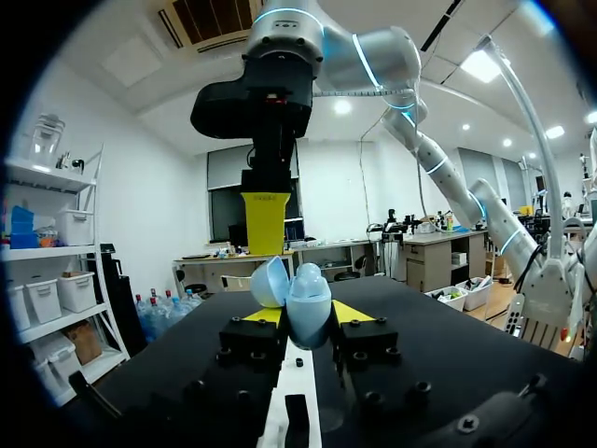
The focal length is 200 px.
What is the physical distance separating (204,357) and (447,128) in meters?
3.752

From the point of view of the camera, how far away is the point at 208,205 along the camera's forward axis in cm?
300.1

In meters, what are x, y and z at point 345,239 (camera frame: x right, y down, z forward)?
(0.586, 0.178, 3.001)

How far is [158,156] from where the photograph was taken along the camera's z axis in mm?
1947

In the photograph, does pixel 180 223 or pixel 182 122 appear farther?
pixel 180 223

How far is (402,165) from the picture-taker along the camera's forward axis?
2.917 m

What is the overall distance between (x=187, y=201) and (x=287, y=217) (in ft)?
5.527

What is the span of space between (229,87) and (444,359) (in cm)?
41.7

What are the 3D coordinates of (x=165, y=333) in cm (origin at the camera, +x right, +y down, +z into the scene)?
(-33.8, 25.1, 32.5)

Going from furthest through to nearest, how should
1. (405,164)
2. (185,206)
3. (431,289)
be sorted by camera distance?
(405,164) → (185,206) → (431,289)

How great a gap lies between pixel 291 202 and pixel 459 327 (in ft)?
9.722

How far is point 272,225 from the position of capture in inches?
4.23

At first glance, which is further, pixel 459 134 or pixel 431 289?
pixel 459 134

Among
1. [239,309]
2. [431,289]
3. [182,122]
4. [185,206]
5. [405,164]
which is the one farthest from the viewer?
[405,164]

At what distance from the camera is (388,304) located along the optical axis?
1.461ft

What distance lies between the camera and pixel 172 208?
2309mm

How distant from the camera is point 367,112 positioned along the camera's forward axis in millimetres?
2250

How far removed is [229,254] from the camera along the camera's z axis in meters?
2.327

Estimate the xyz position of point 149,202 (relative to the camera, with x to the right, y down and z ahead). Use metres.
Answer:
(-1.940, -0.317, 1.824)

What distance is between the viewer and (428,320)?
1.033ft

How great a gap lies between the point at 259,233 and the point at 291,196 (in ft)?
9.951

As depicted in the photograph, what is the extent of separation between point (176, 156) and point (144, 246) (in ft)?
4.985

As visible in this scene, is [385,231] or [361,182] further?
[361,182]
